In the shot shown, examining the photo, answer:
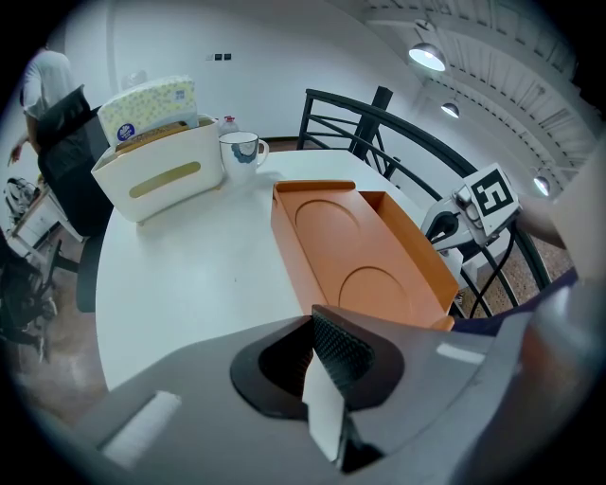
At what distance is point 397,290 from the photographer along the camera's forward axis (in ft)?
0.420

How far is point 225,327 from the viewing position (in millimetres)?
134

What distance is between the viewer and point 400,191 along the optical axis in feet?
1.399

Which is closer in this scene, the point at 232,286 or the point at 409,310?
the point at 409,310

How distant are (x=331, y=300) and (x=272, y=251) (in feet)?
0.393

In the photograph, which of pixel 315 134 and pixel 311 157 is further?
pixel 315 134

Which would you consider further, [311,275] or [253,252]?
[253,252]

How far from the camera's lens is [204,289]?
15.2 centimetres

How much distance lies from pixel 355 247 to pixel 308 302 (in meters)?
0.078

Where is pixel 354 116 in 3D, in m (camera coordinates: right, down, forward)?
(0.878, -2.159, 1.950)

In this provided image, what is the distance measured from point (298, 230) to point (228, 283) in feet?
0.366

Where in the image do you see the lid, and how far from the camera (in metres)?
(351,256), 0.141 metres

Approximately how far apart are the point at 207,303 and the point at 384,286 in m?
0.197

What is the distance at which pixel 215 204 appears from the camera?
0.759 ft

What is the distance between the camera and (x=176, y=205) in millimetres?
210

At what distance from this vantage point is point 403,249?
0.167 metres

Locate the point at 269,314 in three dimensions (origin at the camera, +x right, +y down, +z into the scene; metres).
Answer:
(-0.040, 0.086, 0.154)

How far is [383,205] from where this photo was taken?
29.0 centimetres
